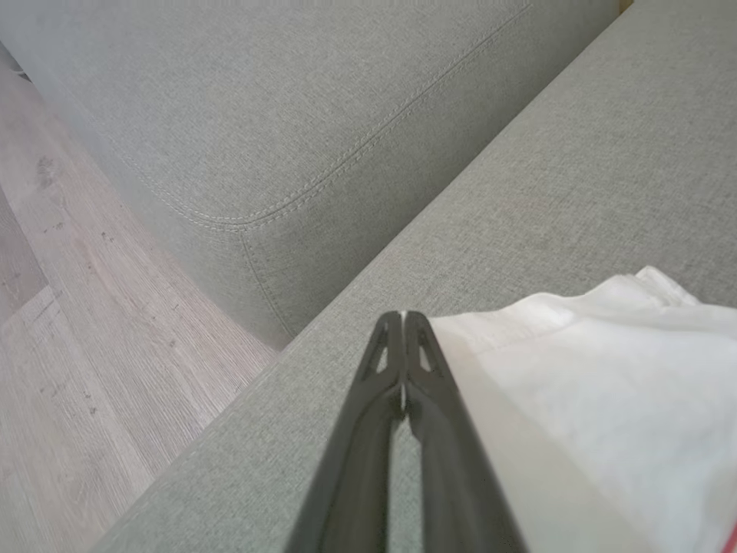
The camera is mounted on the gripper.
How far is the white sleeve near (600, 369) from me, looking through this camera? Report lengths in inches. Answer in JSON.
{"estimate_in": 5.1}
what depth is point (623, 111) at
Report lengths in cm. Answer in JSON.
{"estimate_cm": 20.2}
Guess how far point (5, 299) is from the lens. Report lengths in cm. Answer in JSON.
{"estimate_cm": 79.3}
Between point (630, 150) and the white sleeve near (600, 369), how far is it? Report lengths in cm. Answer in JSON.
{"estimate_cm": 12.5}
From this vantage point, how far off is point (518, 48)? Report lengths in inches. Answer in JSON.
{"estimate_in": 13.2}
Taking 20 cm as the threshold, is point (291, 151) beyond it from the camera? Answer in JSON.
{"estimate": true}
